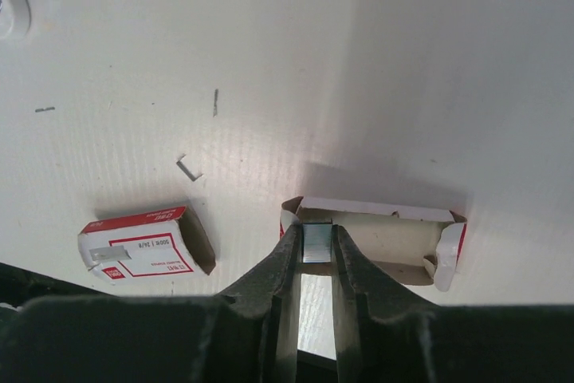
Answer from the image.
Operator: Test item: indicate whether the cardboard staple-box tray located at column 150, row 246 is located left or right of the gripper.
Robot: Left, judging by the image.
